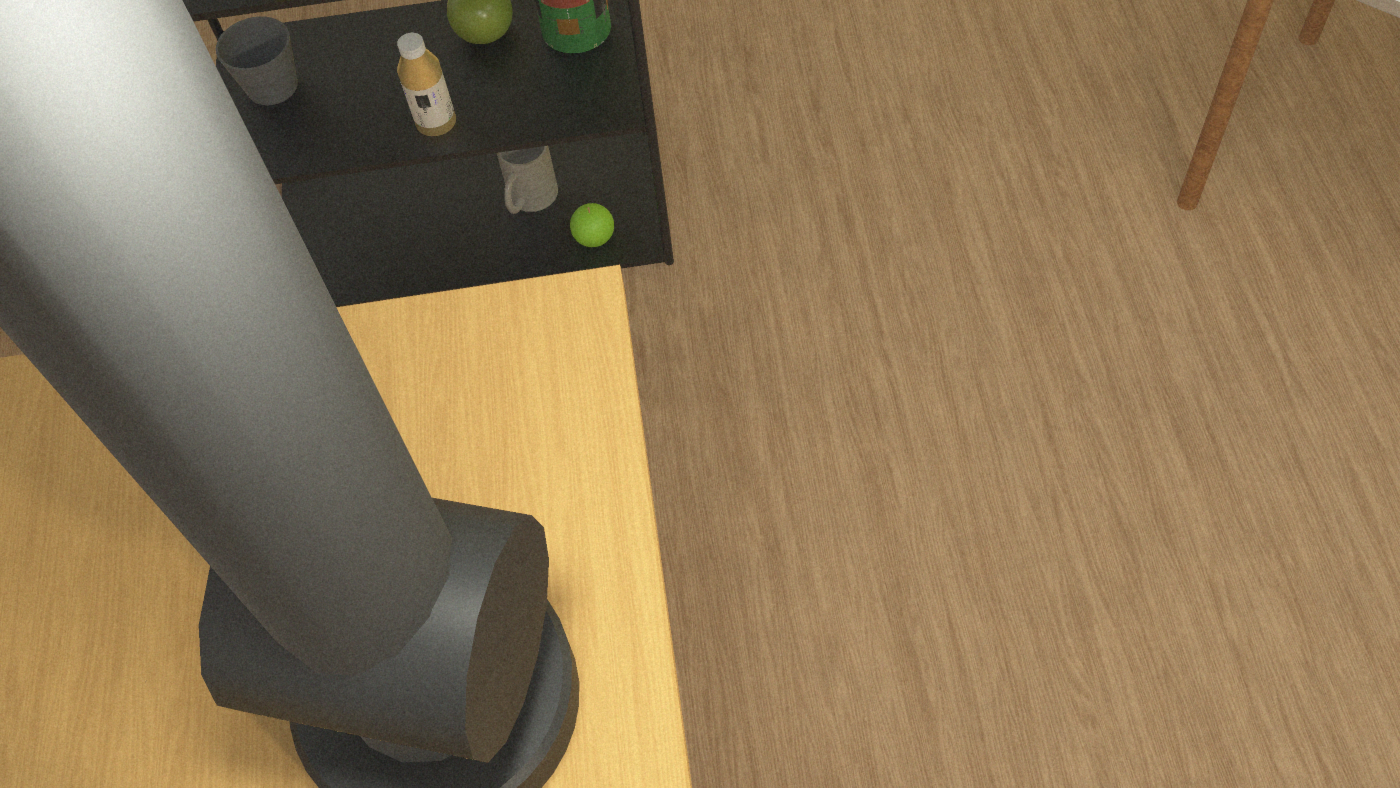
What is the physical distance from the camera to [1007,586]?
5.431ft

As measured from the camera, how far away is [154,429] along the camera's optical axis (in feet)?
1.30

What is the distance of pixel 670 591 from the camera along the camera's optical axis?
5.512 ft

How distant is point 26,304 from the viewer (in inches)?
13.65

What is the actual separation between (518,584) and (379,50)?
4.424ft

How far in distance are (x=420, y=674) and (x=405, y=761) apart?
0.13 m

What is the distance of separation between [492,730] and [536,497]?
197 millimetres

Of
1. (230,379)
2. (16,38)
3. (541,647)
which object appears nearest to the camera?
(16,38)

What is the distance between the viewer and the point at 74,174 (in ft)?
1.02

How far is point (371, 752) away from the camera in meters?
0.67

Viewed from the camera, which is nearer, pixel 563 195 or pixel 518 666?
pixel 518 666

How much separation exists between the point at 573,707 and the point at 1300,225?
1543 millimetres

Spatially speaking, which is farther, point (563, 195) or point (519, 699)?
point (563, 195)

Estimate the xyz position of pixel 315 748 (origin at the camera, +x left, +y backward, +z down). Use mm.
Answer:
(187, -677, 172)

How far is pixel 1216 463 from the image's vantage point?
1723 mm

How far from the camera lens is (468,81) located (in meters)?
1.76

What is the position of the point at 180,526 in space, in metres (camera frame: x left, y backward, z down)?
(0.176, -0.472, 0.045)

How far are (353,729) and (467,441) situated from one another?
0.797 feet

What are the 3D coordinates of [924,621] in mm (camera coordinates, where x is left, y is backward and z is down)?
(-264, -1639, 267)

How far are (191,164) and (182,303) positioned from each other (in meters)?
0.04

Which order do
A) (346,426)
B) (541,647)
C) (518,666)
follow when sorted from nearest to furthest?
(346,426) → (518,666) → (541,647)

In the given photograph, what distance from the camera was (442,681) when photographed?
1.838 feet
